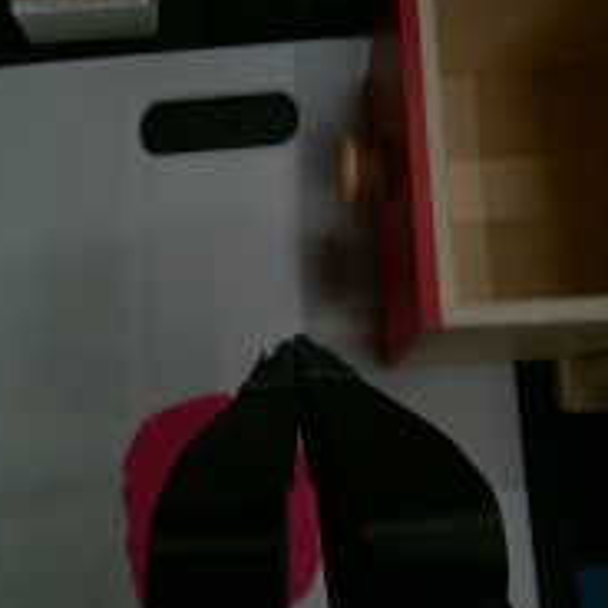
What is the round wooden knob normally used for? It is gripped to pull the drawer open or push it shut.
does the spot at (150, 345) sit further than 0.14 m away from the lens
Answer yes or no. yes
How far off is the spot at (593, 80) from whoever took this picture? 0.273 m
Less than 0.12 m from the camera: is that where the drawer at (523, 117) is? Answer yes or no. no
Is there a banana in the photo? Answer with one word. No
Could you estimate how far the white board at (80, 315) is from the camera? 0.247 m
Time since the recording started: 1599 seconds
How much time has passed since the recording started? 1599 seconds have passed since the recording started.
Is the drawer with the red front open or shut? Open
